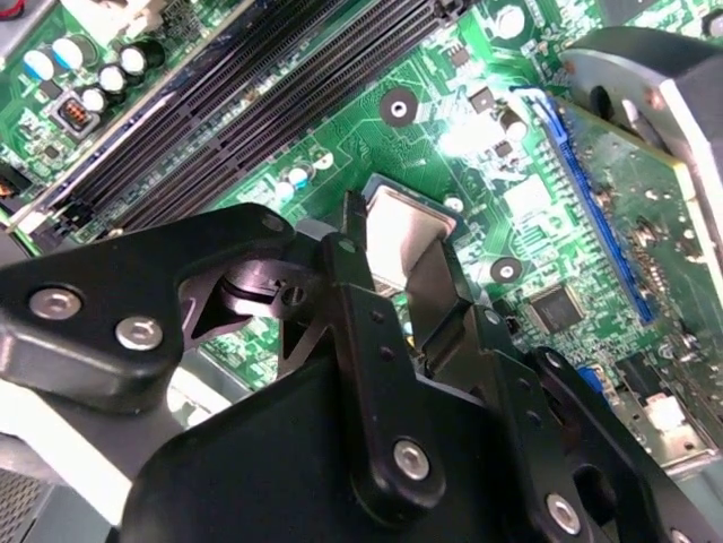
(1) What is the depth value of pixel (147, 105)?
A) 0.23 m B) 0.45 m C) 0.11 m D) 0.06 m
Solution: C)
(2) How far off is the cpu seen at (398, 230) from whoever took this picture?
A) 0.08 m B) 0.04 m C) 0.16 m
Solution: C)
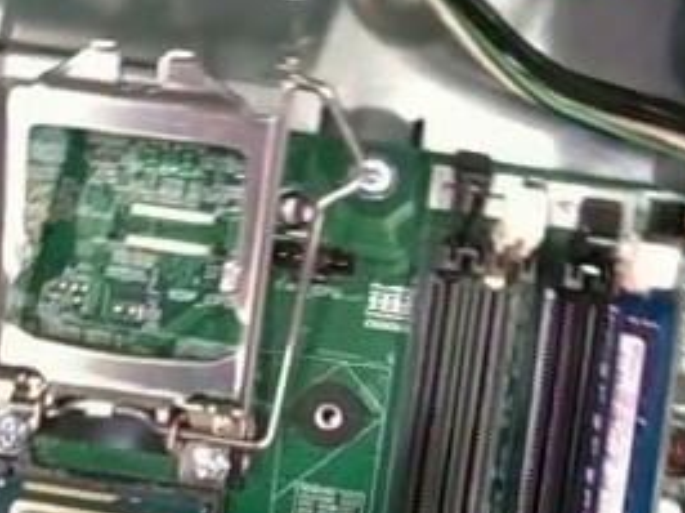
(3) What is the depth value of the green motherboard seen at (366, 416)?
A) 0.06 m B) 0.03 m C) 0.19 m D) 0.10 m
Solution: C)
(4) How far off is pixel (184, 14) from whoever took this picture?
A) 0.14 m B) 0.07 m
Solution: A)
